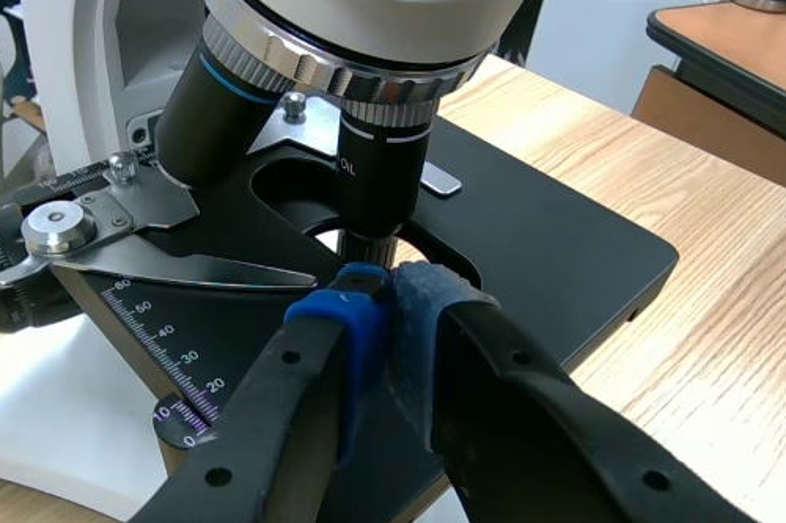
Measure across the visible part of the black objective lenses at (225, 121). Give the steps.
Actual size ≈ 2.1 cm
Opposite edges: (175, 89), (253, 139)
Apparent size = √((253 − 175)² + (139 − 89)²) = 93 px
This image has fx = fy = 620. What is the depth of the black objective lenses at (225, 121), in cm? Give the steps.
Depth = focal length × actual size ÷ apparent size = 620 × 2.1 ÷ 93 = 14.0 cm
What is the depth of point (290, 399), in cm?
8.5
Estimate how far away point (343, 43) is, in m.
0.110
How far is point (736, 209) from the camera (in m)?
0.523
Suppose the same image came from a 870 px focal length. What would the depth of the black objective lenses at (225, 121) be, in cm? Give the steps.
Depth = focal length × actual size ÷ apparent size = 870 × 2.1 ÷ 93 = 19.6 cm
